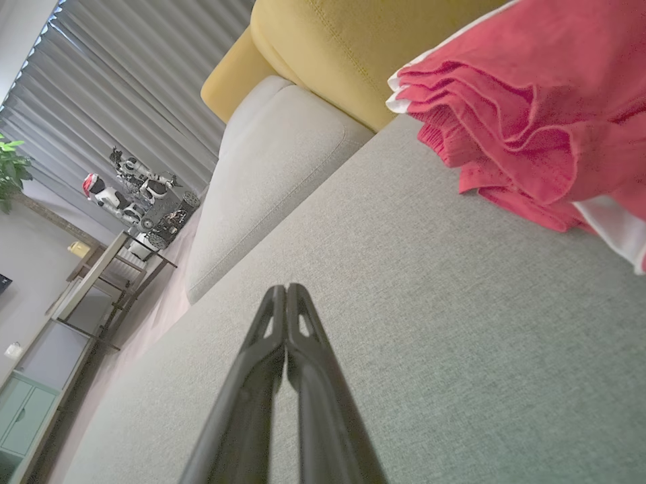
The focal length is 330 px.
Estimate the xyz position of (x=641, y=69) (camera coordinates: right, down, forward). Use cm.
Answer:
(13.7, -7.4, 15.7)

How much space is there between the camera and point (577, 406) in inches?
5.68

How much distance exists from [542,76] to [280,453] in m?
0.253

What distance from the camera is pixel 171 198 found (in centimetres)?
339.5

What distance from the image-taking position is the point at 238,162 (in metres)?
1.070

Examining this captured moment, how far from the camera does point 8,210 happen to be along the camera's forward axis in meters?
2.846

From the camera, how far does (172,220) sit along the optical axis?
3.316 metres

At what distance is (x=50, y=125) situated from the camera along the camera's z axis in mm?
3278

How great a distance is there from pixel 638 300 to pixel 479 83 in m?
0.120

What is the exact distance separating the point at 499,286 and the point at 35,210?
13.640 feet

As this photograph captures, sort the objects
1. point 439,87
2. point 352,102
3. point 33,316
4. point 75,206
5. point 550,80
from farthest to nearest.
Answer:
point 75,206 > point 33,316 > point 352,102 > point 439,87 > point 550,80

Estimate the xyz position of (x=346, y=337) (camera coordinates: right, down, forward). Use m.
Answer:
(0.017, 0.070, 0.241)

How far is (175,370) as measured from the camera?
398 mm

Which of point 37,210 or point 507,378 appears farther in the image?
point 37,210

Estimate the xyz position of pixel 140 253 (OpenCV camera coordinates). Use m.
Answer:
(-2.070, 0.118, 3.545)

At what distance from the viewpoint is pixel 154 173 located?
333.7 centimetres

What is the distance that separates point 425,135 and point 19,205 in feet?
13.584

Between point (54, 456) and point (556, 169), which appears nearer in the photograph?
point (556, 169)

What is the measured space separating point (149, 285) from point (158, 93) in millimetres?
2060

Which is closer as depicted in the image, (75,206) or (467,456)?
(467,456)

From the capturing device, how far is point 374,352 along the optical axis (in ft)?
0.721

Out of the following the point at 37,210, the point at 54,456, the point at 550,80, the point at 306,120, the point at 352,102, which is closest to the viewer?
the point at 550,80

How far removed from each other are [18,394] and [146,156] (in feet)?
8.781
